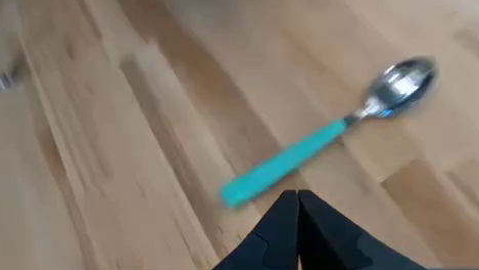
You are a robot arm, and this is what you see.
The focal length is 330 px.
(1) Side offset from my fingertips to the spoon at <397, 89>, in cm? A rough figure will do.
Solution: 9 cm to the right
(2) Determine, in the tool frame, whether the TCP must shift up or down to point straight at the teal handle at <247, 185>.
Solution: down
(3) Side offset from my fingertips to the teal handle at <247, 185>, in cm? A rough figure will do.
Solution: 3 cm to the left
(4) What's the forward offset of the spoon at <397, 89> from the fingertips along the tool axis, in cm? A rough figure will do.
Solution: 17 cm
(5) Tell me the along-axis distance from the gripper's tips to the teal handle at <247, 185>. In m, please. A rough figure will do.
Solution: 0.14 m
